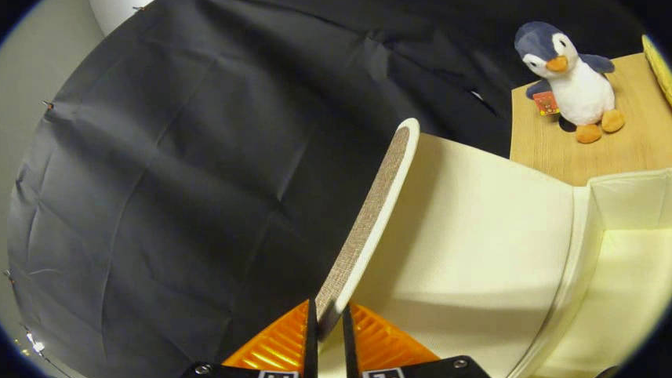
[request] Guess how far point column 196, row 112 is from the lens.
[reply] 59.8 centimetres.
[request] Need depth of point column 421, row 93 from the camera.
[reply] 67.8 centimetres.
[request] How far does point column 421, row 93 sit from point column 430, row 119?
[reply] 9.2 centimetres.
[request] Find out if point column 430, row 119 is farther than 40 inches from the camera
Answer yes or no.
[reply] No.
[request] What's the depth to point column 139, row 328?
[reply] 46.8 centimetres.
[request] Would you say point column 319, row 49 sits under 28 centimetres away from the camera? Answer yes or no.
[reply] No.
